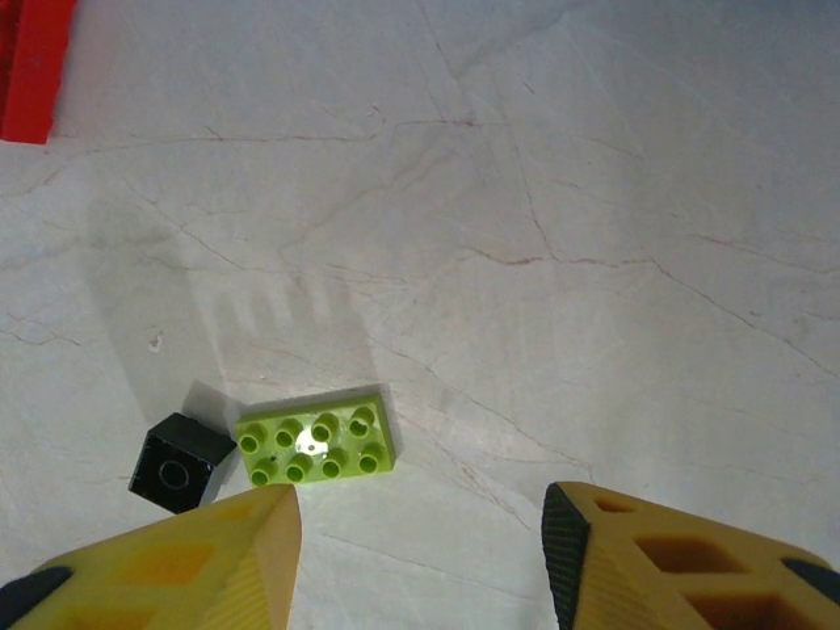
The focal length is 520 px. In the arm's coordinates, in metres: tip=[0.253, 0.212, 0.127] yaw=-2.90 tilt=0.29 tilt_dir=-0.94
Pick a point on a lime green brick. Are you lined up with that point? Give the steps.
Lime green brick: pixel (316, 446)
Going straight down, the gripper lands at: (452, 349)
Gap right in the picture ≈ -0.056 m
Gap up in the picture ≈ -0.041 m
Picture right, in the arm's axes = (cos(yaw), sin(yaw)) = (cos(-2.90), sin(-2.90)) = (-0.971, -0.239)
Picture up, in the arm's axes = (-sin(yaw), cos(yaw)) = (0.239, -0.971)
Move = gap right × picture right + gap up × picture up = -0.056 × (-0.971, -0.239) + (-0.041) × (0.239, -0.971) = (0.045, 0.053) m
Goal = tip + move = (0.253, 0.212) + (0.045, 0.053) = (0.298, 0.265) m
Length of the move = √(0.045² + 0.053²) = 0.070 m
Lined up (within 0.02 m)? 0.070 ≥ 0.02, so no
